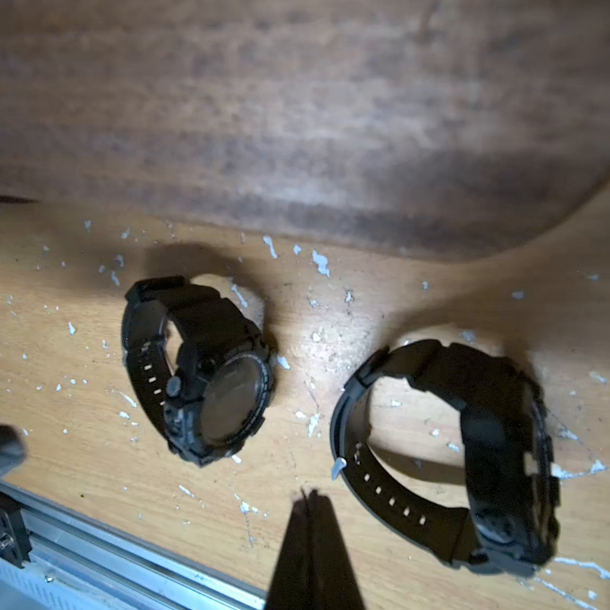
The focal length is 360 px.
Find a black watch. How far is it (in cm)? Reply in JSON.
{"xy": [498, 537], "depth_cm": 9.4}
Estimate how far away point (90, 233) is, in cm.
19.6
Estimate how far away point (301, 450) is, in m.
0.179
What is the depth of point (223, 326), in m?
0.141
